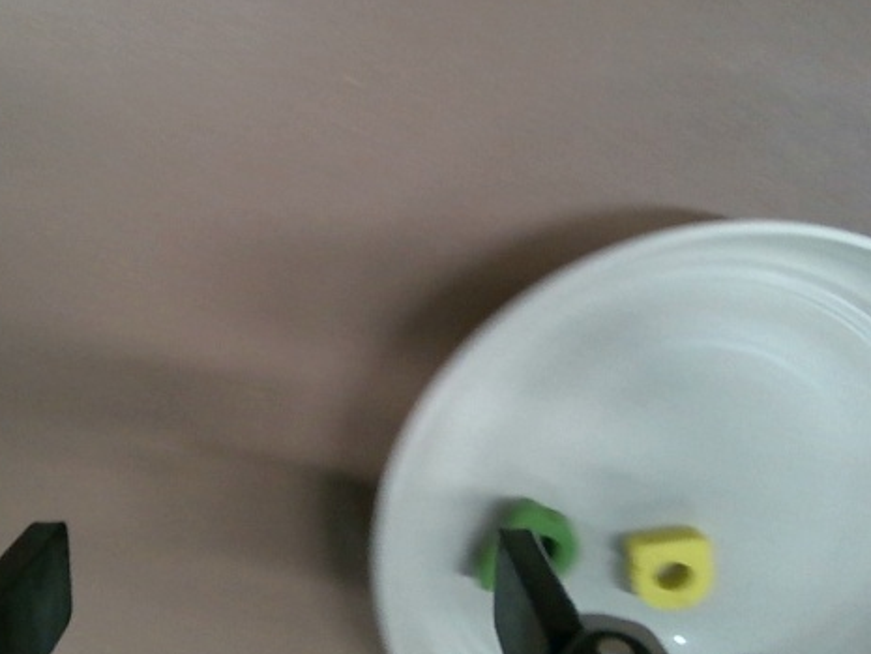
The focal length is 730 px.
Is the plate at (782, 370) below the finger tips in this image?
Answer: no
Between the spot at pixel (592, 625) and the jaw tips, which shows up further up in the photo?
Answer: the jaw tips
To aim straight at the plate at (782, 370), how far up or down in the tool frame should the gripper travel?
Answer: 2.7cm up
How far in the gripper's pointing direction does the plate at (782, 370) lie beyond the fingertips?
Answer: approximately 5.4cm
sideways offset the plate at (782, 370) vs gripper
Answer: 14.5cm right
